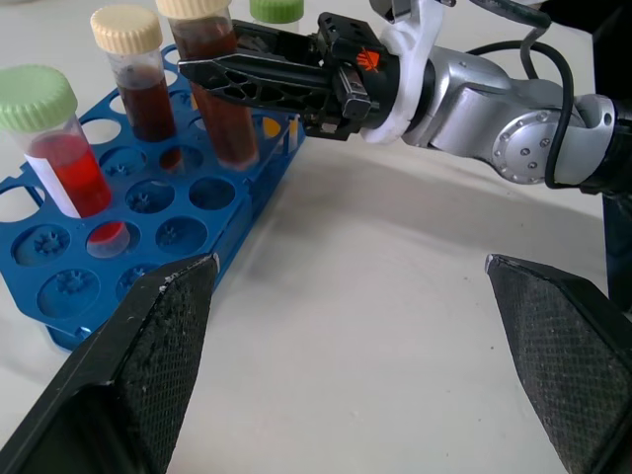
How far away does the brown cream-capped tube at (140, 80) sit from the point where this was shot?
22.2 centimeters
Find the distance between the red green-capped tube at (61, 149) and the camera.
18.4 centimeters
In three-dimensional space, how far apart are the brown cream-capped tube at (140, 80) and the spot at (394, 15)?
14.7 centimeters
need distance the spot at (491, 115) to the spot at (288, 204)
15.2 centimeters
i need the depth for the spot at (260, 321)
24.1 centimeters
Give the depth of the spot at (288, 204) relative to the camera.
30.0 centimeters
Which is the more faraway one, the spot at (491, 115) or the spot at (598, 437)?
The spot at (491, 115)
